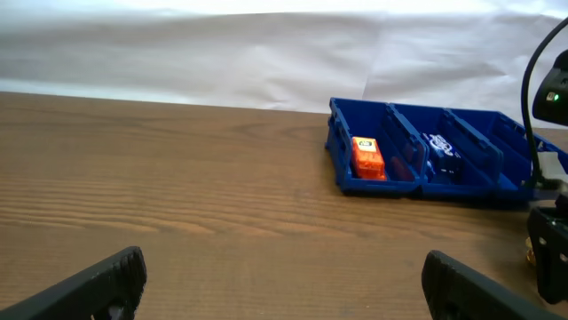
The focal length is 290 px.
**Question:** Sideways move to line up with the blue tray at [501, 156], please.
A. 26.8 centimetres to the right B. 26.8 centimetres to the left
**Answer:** A

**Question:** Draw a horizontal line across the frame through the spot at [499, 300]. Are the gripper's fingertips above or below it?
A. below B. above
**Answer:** B

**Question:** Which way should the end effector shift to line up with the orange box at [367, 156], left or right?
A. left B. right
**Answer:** B

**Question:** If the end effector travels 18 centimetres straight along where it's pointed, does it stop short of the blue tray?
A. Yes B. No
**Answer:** A

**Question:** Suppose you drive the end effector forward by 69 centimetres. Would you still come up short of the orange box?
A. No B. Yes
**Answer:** A

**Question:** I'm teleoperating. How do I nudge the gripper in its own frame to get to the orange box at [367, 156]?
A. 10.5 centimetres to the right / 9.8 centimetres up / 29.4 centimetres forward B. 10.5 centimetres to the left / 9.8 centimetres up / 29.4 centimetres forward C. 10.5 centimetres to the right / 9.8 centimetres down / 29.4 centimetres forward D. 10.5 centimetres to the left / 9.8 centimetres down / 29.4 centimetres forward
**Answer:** C

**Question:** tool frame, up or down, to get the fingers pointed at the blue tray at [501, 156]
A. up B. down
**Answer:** B

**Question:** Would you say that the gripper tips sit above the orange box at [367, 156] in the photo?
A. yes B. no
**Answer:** B

